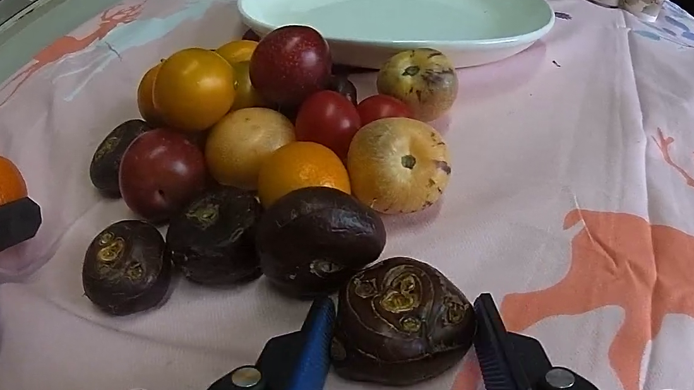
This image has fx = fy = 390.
Q1. From the white plate @ column 376, row 5, is the dark wrinkled fruit @ column 404, row 327 down or up in the frame?
A1. Down

Q2. Is the dark wrinkled fruit @ column 404, row 327 thinner than 0.056 m in width? True or false?
A2. True

Q3. Along the camera's depth axis, is the white plate @ column 376, row 5 farther or closer than the dark wrinkled fruit @ column 404, row 327?
A3. Farther

